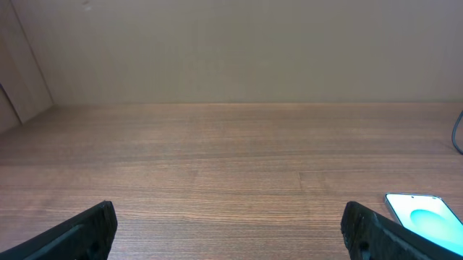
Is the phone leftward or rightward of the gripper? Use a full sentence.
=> To reach the phone, the hand has to go right.
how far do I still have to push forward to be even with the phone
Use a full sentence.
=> The approach depth from the fingertips to the phone is about 15 cm.
